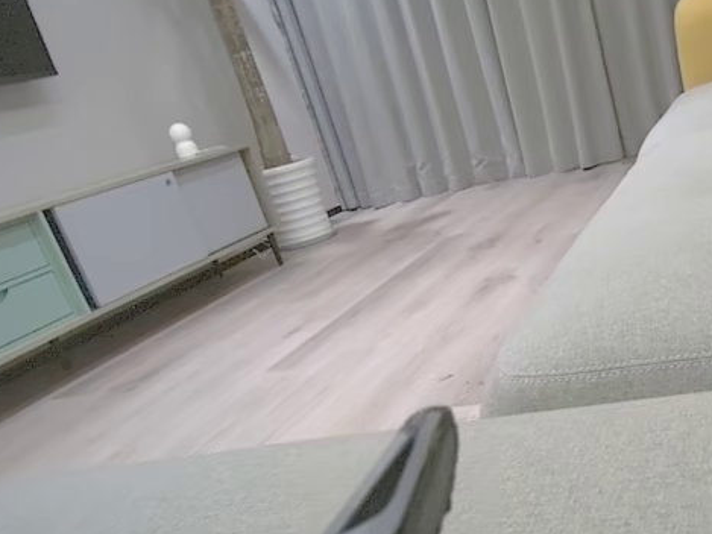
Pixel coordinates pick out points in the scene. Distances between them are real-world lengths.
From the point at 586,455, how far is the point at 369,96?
12.953 feet

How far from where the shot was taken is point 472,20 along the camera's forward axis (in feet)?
12.557

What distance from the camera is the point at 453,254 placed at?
2.672 meters

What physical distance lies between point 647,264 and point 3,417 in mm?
2123

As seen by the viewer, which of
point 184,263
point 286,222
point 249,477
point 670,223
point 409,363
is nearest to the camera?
point 249,477

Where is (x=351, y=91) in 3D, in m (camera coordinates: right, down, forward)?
(0.001, -0.905, 4.233)

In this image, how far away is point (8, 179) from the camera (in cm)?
292.5

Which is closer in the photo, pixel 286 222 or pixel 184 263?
pixel 184 263

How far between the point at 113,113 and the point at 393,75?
4.557 ft

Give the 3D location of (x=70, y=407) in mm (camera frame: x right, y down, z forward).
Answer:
(-740, 388, 2286)

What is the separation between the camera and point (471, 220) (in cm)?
318.3

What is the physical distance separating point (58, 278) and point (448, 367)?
138.1 cm

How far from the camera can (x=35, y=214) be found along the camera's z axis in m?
2.534

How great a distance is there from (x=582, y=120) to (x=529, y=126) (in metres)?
0.276

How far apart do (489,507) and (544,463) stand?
0.144 ft

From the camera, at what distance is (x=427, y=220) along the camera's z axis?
11.401ft

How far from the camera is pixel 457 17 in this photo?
3861 mm

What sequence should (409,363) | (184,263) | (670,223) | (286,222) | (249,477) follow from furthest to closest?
(286,222)
(184,263)
(409,363)
(670,223)
(249,477)

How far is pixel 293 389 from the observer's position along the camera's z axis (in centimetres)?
184.5

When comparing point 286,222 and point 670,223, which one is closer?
point 670,223

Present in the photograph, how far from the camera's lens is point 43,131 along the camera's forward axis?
121.19 inches

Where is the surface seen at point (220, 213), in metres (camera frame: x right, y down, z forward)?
(-0.480, -0.192, 3.164)
